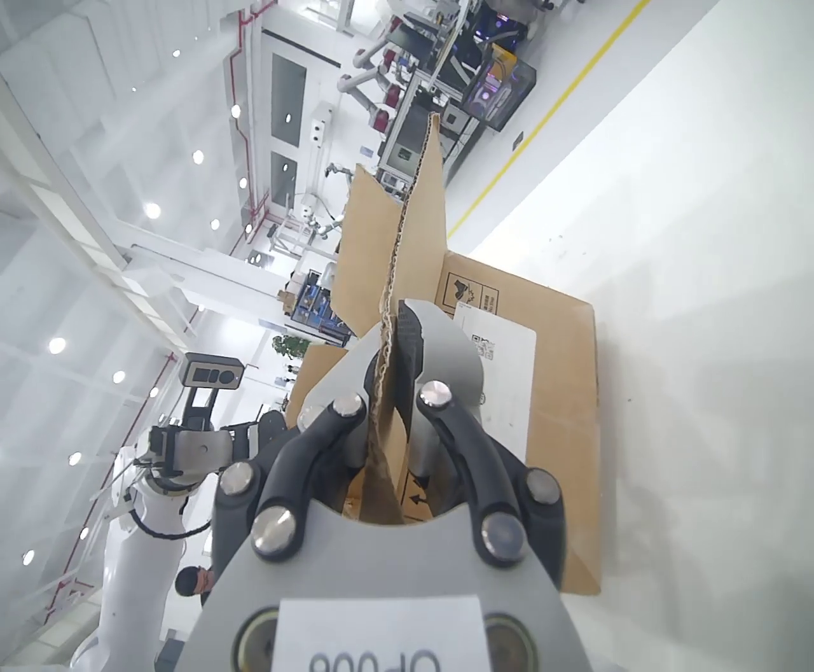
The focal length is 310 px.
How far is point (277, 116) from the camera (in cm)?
567.1
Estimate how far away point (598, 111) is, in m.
1.404
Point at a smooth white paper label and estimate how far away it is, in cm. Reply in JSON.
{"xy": [503, 369], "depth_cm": 20.5}
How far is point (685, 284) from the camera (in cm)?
23.1
